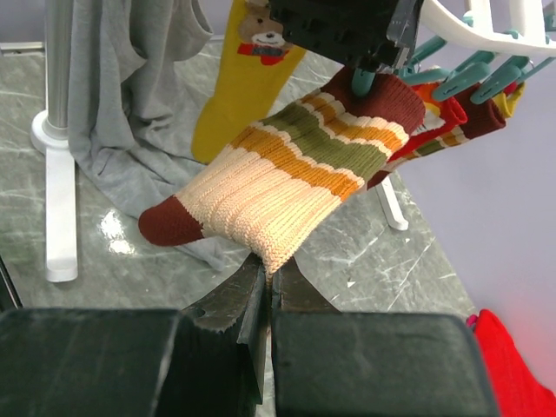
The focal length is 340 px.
1. Farther one, pixel (45, 367) or pixel (330, 162)?
A) pixel (45, 367)
B) pixel (330, 162)
B) pixel (330, 162)
2. Who's closer to the camera, pixel (23, 244) or pixel (181, 84)?
A) pixel (181, 84)
B) pixel (23, 244)
B) pixel (23, 244)
3. I want to know how far pixel (35, 87) is from the camera.
A) 444 millimeters
B) 252 millimeters
A) 444 millimeters
4. What's the distance from my viewpoint to pixel (372, 41)?
A) 32 millimeters
B) 69 millimeters
C) 321 millimeters
D) 149 millimeters
D) 149 millimeters
5. If I'm looking through this camera, how far away is pixel (197, 335)?
A) 41 millimeters
B) 24 millimeters
A) 41 millimeters
6. Work out how far pixel (372, 41) is from pixel (330, 162).
A) 15 millimeters
B) 29 millimeters
C) 110 millimeters
D) 56 millimeters
D) 56 millimeters
